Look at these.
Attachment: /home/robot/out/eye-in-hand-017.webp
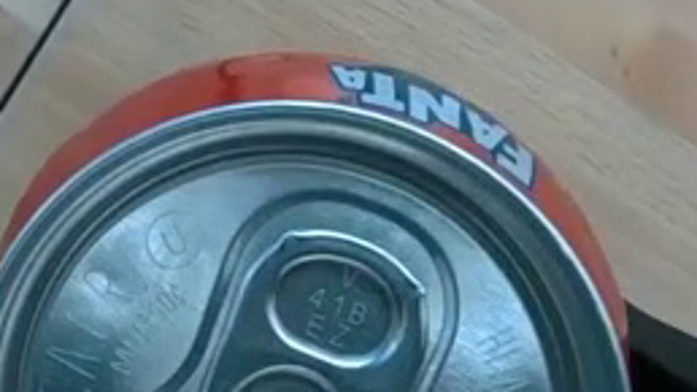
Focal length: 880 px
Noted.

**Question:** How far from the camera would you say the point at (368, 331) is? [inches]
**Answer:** approx. 2.8 in

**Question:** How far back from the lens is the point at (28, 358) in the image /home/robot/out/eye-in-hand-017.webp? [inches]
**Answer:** approx. 2.7 in

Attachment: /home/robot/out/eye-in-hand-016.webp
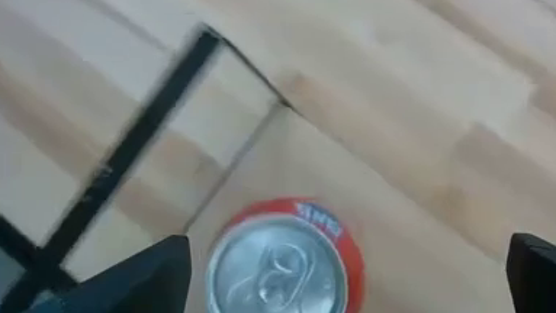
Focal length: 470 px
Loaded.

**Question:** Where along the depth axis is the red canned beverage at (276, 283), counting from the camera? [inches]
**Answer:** approx. 6.7 in

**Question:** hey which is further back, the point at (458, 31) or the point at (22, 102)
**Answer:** the point at (22, 102)

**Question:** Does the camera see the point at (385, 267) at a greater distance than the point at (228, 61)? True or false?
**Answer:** false

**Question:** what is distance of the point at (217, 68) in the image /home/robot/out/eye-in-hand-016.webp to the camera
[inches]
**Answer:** approx. 14.2 in

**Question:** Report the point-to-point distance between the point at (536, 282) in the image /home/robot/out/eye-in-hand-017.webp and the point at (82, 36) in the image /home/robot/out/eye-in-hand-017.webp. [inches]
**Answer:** approx. 5.7 in

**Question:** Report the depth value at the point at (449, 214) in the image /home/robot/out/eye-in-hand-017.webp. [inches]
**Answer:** approx. 2.9 in

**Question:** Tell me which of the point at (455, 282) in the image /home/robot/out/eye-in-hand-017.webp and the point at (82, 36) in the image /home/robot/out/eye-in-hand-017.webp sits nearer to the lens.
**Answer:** the point at (455, 282) in the image /home/robot/out/eye-in-hand-017.webp

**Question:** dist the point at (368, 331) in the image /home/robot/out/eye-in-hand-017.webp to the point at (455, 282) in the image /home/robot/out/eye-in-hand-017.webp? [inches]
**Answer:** approx. 0.3 in

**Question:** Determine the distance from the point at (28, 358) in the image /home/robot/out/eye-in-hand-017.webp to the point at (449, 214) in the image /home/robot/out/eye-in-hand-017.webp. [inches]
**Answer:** approx. 1.4 in

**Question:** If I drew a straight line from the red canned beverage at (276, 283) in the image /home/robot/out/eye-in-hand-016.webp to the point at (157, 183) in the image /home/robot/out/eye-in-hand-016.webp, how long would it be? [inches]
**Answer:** approx. 8.5 in

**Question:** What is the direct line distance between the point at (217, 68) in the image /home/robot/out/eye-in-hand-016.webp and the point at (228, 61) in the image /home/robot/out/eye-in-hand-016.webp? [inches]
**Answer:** approx. 0.4 in

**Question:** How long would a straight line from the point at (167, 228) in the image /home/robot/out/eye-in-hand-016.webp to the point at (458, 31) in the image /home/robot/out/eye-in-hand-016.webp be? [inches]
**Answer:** approx. 10.0 in

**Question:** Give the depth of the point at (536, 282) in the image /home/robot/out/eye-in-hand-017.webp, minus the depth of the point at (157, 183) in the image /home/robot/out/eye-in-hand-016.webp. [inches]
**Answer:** -11.4 in

